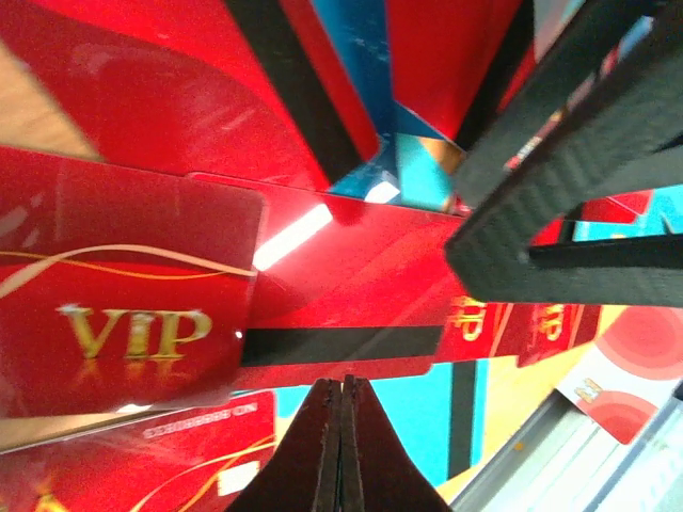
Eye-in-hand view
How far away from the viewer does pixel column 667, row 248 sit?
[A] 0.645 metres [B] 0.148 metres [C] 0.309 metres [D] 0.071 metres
[D]

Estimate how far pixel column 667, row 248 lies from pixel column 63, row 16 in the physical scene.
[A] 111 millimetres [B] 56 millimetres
[A]

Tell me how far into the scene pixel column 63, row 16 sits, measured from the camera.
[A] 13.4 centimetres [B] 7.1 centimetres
[B]

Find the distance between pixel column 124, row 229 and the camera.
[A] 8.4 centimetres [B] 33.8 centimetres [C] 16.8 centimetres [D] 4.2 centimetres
[A]

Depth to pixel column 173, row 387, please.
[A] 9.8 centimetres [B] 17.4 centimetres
[A]

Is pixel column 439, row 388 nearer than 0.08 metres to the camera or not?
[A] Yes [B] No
[B]

